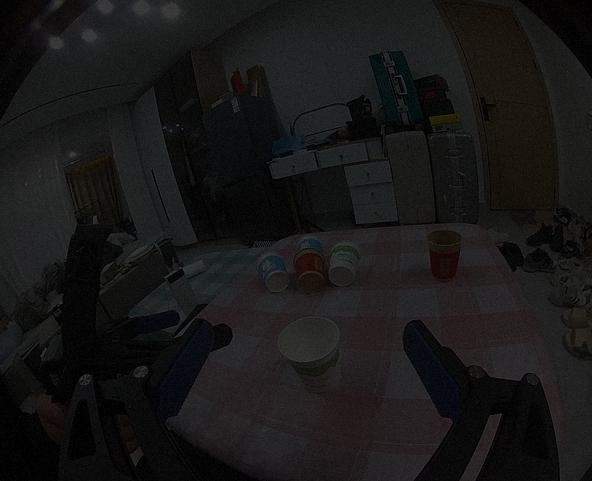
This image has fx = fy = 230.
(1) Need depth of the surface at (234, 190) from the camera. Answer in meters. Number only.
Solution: 2.189
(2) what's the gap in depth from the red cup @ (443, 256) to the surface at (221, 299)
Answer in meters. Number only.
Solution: 0.203
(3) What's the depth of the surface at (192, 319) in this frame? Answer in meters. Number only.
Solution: 0.636
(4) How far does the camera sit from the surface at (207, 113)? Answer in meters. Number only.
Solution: 1.944
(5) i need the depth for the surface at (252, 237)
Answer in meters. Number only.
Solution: 2.344
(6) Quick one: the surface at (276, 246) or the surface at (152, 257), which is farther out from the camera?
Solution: surface at (152, 257)
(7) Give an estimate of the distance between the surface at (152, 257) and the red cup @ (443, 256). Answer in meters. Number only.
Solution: 1.303
